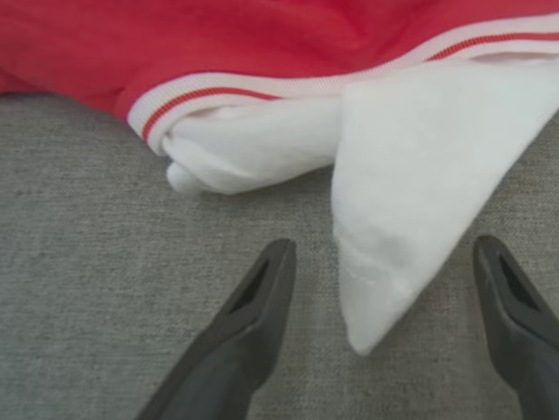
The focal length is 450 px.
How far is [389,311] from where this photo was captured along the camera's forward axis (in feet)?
0.316

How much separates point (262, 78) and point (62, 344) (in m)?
0.089

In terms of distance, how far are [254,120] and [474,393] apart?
0.291 ft

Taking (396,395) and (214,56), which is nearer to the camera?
(396,395)

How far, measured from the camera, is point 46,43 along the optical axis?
166 millimetres

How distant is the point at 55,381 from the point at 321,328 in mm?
64

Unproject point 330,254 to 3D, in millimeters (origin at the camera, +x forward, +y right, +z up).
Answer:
(122, 14, -12)

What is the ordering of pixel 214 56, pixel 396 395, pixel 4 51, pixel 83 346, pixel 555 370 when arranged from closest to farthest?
pixel 555 370, pixel 396 395, pixel 83 346, pixel 214 56, pixel 4 51

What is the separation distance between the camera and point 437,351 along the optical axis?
10.0 cm

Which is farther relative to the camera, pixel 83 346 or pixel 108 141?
pixel 108 141

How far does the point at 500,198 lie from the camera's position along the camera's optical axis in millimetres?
120

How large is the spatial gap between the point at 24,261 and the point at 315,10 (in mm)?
115

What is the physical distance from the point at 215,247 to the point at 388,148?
0.183 ft

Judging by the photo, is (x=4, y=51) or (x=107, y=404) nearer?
(x=107, y=404)

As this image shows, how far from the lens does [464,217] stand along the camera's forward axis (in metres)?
0.096

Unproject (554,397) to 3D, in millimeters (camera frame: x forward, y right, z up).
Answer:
(60, 42, -29)

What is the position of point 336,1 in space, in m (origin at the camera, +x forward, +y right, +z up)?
(0.153, 0.019, 0.069)

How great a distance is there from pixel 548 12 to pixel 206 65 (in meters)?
0.101

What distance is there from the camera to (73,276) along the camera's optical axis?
135 mm

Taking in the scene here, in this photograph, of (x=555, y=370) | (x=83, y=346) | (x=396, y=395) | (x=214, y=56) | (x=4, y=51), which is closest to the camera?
(x=555, y=370)

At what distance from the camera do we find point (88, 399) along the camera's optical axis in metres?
0.115

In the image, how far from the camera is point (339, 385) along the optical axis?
0.102 meters

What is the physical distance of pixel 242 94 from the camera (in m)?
0.137
